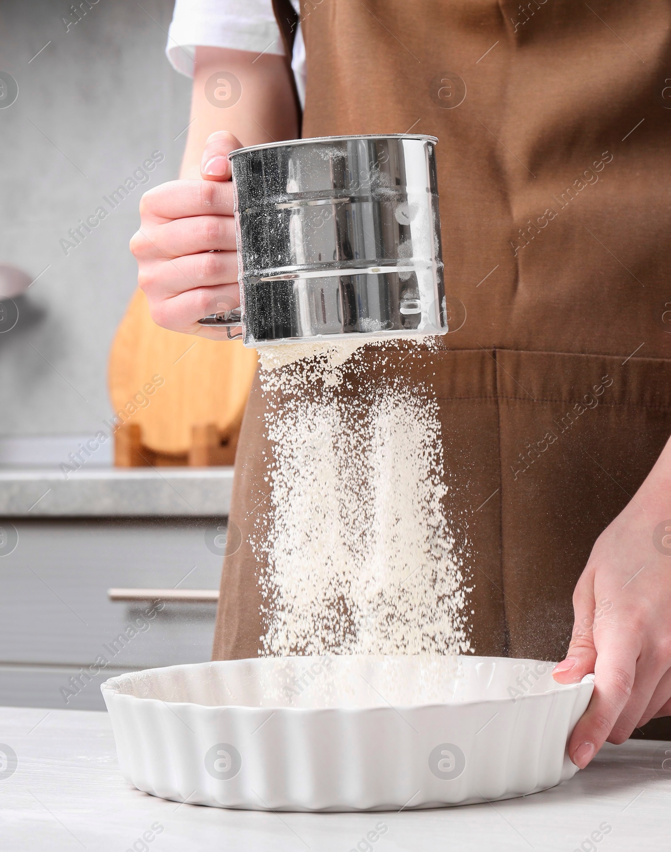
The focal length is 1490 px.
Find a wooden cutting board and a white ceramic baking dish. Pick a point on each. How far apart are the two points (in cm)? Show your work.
Wooden cutting board: at (176, 381), depth ~ 190.0 cm
White ceramic baking dish: at (344, 731), depth ~ 76.2 cm
Gap across the image ~ 29.6 cm
Depth gap = 190.0 - 76.2 = 113.8 cm
Distance = sqrt(gap across the image**2 + depth gap**2) = sqrt(29.6**2 + 113.8**2) = 117.6 cm
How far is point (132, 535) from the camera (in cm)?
158.0
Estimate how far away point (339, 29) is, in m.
1.10
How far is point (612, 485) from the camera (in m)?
1.07
